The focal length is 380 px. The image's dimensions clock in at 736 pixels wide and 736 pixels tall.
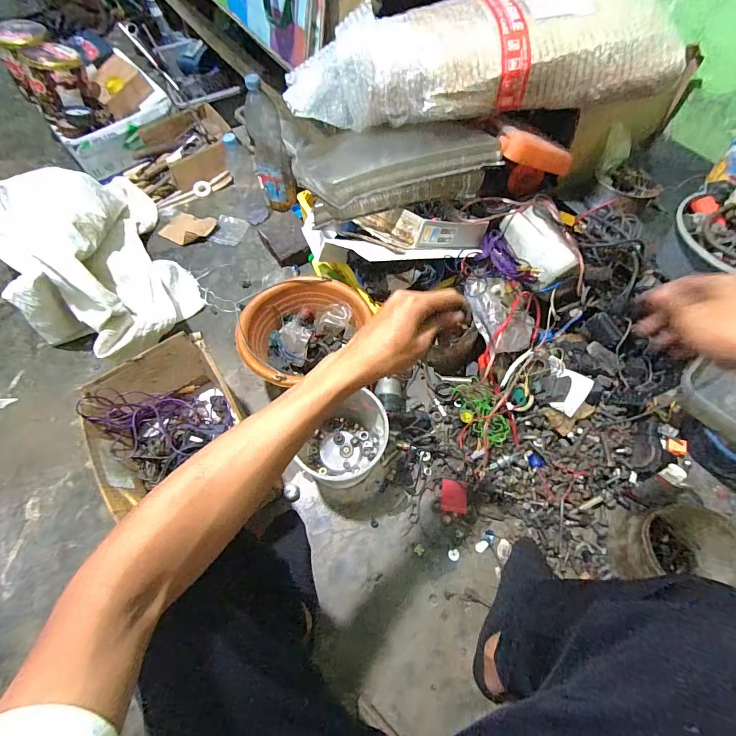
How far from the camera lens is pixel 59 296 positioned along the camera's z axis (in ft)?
2.58

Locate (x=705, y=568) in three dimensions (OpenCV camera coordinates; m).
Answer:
(0.572, 0.339, 0.666)

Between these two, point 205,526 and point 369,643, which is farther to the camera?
point 369,643

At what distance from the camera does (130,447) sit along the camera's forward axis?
656 mm

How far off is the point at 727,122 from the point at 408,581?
1194 millimetres

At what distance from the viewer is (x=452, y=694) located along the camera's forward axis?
2.013 feet

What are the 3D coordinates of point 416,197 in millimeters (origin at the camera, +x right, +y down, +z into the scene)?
(97, -343, 757)

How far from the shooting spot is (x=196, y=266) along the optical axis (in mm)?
1010

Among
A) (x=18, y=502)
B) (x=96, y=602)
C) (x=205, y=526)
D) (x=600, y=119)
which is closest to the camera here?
(x=96, y=602)

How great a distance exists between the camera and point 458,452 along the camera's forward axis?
0.75m

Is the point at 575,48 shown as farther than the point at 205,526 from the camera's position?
Yes

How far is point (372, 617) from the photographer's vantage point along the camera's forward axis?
65.8 cm

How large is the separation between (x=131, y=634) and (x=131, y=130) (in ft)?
4.65

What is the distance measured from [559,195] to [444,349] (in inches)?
18.86

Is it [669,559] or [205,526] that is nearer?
[205,526]

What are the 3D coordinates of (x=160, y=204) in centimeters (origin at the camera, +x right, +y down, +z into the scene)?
(-63.1, -49.9, 112.4)

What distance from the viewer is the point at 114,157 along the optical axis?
1.16 metres

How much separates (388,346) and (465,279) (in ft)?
1.65

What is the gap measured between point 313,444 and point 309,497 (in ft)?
0.34

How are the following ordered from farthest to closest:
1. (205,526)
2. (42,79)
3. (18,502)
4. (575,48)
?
(42,79) → (18,502) → (575,48) → (205,526)

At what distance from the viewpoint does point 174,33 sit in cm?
150.8

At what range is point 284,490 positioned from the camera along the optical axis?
0.74 meters

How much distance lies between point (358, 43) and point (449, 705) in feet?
3.58
